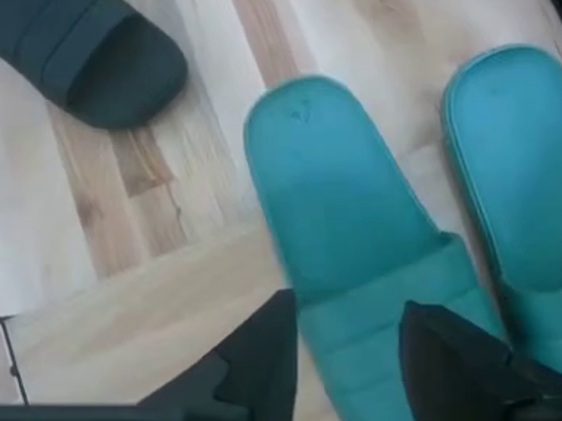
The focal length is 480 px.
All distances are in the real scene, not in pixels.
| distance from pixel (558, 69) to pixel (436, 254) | 130 mm |
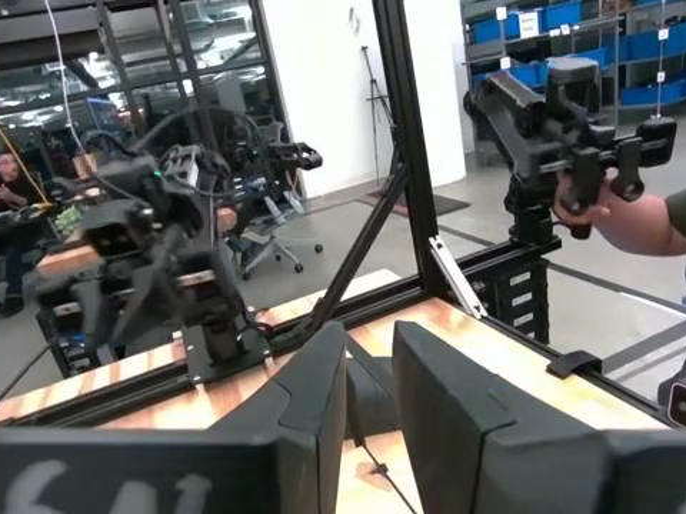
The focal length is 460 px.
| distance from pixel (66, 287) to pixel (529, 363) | 551 mm |
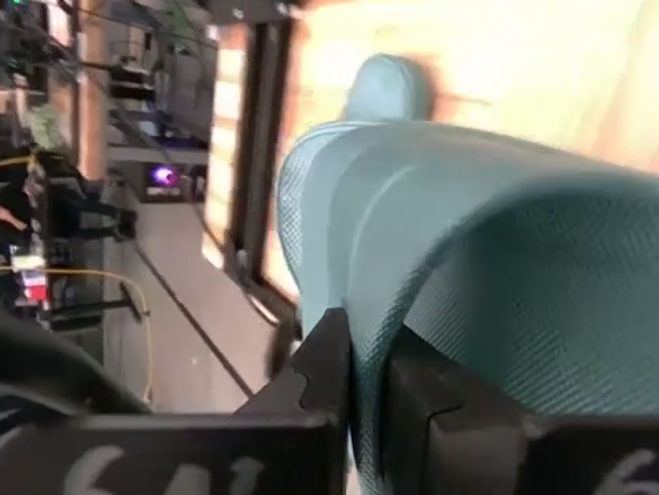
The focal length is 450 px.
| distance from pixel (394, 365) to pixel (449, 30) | 329 mm |
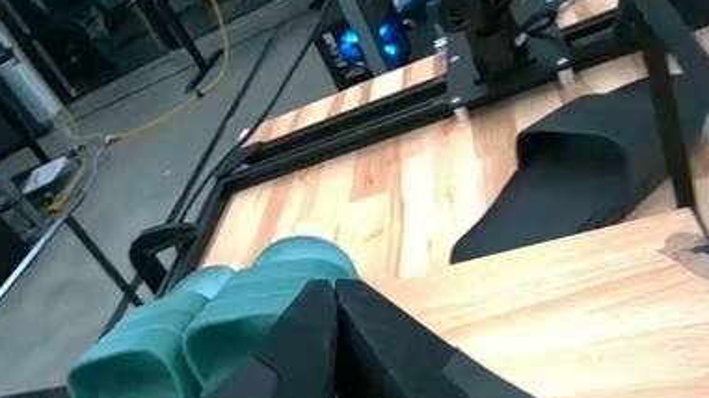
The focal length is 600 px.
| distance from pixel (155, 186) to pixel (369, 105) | 2856 mm |
